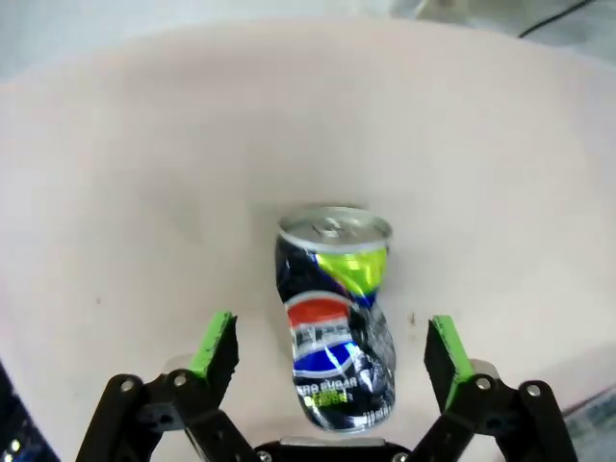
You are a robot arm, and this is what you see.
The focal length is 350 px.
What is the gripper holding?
Nothing

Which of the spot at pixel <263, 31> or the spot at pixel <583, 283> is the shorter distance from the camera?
The spot at pixel <263, 31>

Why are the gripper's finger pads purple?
The finger pads are green, not purple.

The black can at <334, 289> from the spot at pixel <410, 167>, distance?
Around 0.081m

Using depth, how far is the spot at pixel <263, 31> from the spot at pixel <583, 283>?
Around 0.285m

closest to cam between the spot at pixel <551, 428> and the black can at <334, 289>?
The spot at pixel <551, 428>

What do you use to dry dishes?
A dish towel

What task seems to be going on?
Picking up a crushed can

